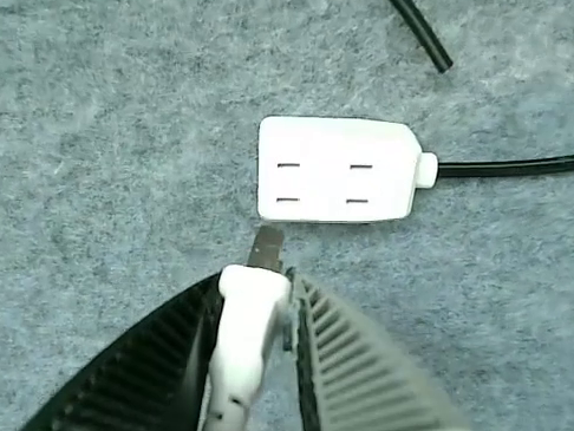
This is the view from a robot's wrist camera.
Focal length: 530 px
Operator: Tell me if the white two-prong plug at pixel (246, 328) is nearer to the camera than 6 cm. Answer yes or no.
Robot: No
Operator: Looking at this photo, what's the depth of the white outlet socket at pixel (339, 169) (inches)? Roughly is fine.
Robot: 6
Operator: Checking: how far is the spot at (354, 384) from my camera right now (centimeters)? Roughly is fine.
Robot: 9
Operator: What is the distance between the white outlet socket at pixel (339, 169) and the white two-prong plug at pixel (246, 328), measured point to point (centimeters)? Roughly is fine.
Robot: 7
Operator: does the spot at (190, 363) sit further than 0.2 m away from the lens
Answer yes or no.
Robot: No
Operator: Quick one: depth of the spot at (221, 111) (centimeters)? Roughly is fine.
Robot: 18
